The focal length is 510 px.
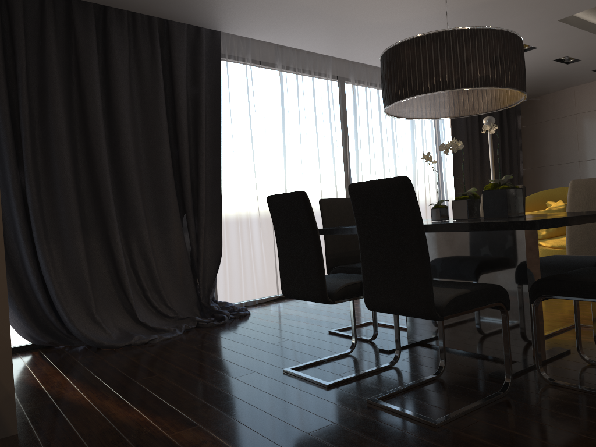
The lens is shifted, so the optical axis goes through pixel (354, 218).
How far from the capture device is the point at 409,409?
2.14m

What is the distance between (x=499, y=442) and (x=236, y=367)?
5.45ft

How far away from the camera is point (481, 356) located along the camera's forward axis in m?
2.83

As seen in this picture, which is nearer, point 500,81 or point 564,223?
point 564,223

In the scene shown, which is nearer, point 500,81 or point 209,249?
point 500,81

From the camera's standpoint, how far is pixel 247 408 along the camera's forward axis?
7.47ft

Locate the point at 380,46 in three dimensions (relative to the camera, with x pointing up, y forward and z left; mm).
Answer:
(1723, 5143, -263)

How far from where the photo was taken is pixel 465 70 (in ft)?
8.31

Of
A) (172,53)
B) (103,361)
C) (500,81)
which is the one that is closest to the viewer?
(500,81)

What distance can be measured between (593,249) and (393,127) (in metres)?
3.88

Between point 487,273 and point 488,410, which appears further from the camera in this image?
point 487,273

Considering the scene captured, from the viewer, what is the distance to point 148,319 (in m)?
4.01

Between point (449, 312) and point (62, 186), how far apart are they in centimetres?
303

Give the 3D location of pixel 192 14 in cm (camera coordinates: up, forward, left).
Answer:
(161, 405, 128)

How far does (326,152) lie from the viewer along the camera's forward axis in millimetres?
5896

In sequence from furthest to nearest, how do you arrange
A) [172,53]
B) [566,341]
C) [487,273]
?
[172,53], [566,341], [487,273]

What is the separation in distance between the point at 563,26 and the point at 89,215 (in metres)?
4.52

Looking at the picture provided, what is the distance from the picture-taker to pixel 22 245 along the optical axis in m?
3.56

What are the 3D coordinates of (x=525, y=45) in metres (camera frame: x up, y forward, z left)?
(1.85, 5.50, -1.84)

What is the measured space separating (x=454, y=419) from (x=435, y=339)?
3.55 ft

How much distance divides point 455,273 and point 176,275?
2561mm

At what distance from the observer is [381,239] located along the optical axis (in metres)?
2.10

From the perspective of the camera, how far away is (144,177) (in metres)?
4.25
